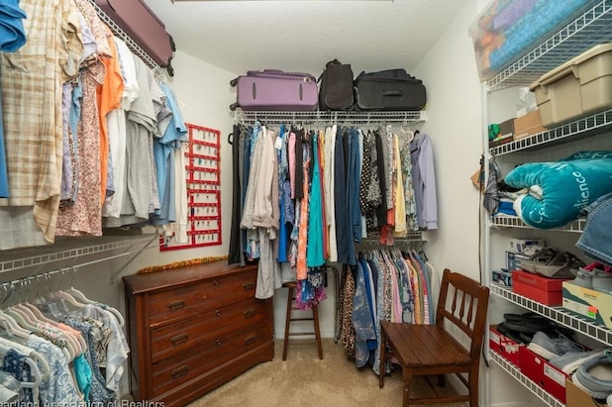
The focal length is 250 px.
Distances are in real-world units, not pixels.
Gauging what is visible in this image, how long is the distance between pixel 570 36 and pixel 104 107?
5.66ft

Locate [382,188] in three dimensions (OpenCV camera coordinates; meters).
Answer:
(0.53, -0.10, 1.76)

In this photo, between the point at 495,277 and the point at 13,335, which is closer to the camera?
the point at 13,335

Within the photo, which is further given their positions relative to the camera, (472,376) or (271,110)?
(271,110)

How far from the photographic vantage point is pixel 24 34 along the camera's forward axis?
68cm

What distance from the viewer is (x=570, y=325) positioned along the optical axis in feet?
2.89

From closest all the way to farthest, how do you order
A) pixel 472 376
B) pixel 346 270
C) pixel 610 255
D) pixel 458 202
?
pixel 610 255 < pixel 472 376 < pixel 458 202 < pixel 346 270

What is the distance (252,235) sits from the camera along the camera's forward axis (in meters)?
1.82

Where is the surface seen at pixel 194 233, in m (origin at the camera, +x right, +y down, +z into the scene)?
(-0.90, 0.24, 2.04)

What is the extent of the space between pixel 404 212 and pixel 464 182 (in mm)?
412

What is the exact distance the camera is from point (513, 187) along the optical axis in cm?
117

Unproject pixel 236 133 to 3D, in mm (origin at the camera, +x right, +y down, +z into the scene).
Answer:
(-520, -520, 1882)

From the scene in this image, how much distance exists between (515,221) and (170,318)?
180 centimetres

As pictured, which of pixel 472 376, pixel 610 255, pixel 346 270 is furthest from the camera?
pixel 346 270

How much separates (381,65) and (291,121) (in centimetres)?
92

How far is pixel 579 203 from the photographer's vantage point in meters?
0.81

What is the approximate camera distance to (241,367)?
5.84 feet

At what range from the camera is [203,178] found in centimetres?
207

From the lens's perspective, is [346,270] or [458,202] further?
[346,270]

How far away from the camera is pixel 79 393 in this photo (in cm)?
82

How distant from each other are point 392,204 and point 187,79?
6.11 feet

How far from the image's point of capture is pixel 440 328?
163 cm

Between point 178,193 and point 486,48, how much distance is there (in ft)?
5.81
